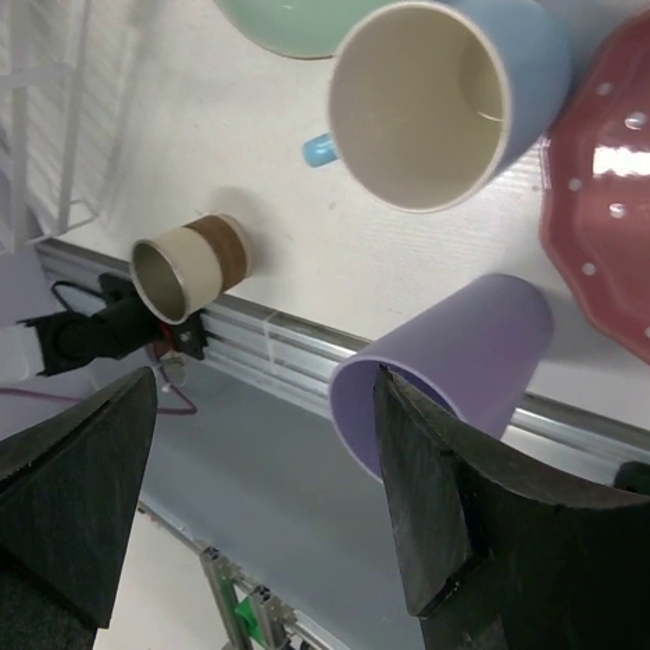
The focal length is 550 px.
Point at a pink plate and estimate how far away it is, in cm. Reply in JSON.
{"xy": [629, 149], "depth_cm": 25.0}
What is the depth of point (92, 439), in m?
0.100
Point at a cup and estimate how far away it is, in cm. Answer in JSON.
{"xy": [447, 84], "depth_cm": 28.1}
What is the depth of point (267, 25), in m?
0.345
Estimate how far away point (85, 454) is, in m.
0.097
